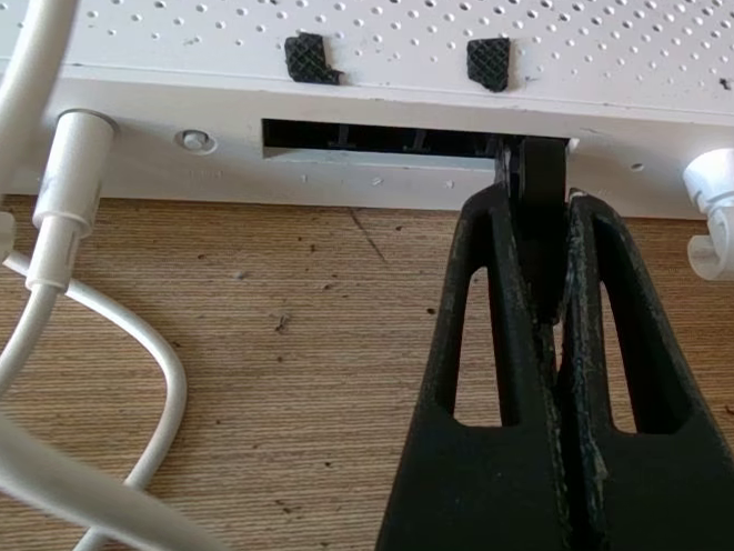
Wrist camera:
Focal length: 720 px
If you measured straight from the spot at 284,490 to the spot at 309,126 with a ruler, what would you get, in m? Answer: Close to 0.063 metres.
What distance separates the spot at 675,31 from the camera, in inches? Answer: The depth is 5.1 inches.
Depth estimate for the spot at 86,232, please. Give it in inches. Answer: The camera is 4.8 inches from the spot at 86,232.
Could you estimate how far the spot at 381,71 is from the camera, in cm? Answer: It's roughly 12.1 centimetres from the lens.
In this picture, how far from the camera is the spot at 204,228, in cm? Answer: Roughly 14.4 centimetres from the viewpoint.
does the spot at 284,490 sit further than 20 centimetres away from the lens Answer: No
